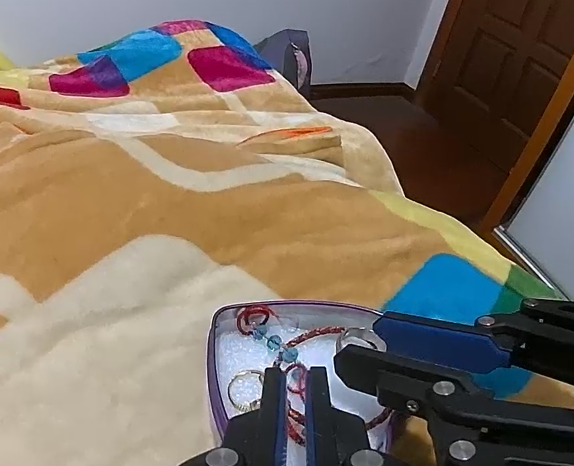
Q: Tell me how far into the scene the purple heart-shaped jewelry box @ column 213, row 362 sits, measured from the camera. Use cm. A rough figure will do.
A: The depth is 16cm.
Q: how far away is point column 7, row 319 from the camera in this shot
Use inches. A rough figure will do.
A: Somewhere near 7in.
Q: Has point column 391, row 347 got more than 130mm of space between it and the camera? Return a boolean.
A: True
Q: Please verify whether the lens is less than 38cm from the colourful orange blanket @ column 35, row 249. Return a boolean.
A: True
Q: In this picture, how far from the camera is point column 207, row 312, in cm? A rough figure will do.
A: Looks like 21cm.
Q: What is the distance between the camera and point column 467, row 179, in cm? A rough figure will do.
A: 162cm.
